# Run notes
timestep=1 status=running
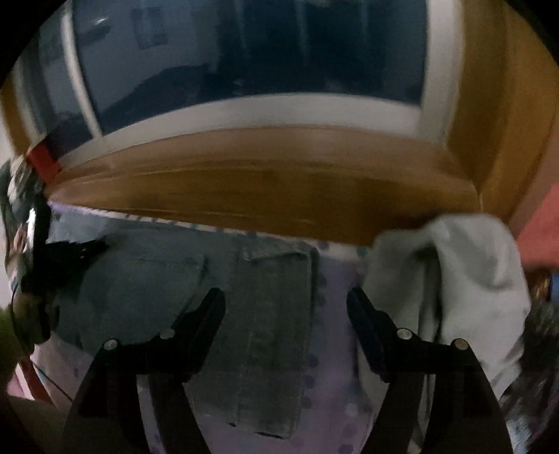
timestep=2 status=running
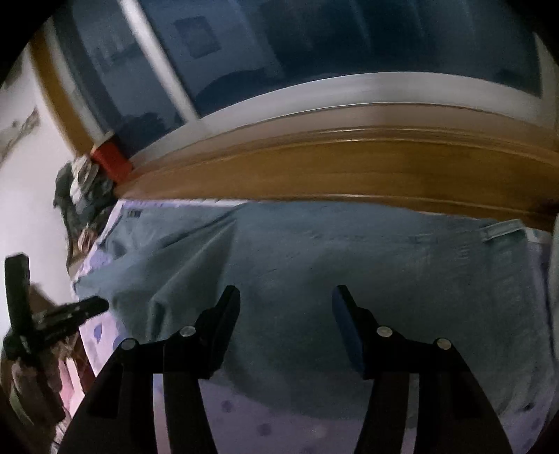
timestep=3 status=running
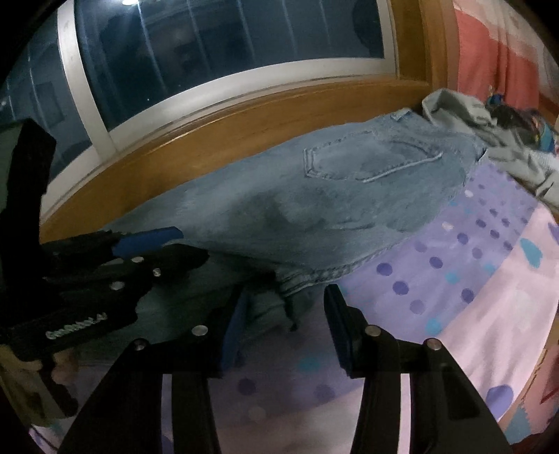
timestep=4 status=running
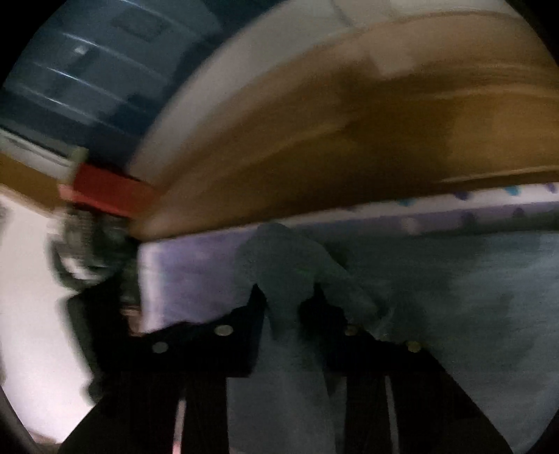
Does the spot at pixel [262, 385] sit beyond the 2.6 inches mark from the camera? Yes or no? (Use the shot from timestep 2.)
yes
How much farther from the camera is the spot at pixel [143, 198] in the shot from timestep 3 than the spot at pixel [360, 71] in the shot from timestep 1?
4 inches
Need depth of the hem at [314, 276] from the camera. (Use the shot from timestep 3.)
around 6 inches
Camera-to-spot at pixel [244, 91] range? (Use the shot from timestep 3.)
around 14 inches
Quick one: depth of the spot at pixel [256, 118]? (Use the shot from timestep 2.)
around 13 inches
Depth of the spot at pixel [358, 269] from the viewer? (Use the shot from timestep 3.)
around 7 inches
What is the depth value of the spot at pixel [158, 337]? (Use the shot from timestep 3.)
around 5 inches
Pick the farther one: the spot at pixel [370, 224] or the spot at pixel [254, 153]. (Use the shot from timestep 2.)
the spot at pixel [254, 153]
